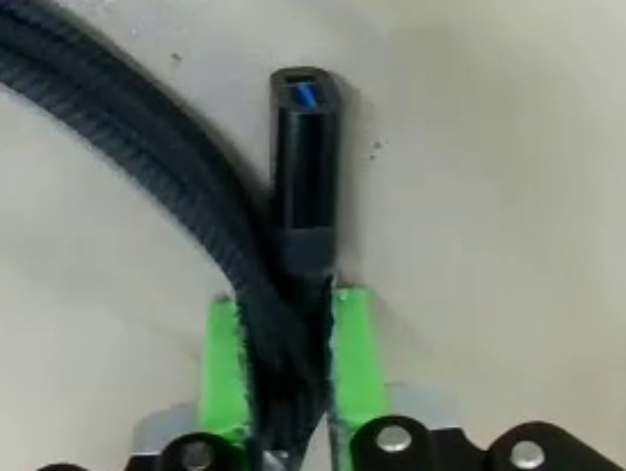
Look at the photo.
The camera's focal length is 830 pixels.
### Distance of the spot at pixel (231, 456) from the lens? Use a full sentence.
The z-distance from the camera to the spot at pixel (231, 456) is 4.2 inches.

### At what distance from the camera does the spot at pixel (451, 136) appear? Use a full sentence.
The photo places the spot at pixel (451, 136) at a depth of 5.6 inches.

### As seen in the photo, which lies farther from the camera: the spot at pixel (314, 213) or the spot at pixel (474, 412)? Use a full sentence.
Of the spot at pixel (314, 213) and the spot at pixel (474, 412), the one with the larger depth is the spot at pixel (474, 412).

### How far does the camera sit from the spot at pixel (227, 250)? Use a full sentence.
The estimated depth of the spot at pixel (227, 250) from the camera is 5.5 inches.

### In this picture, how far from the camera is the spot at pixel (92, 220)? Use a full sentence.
From the viewpoint of this photo, the spot at pixel (92, 220) is 5.8 inches away.

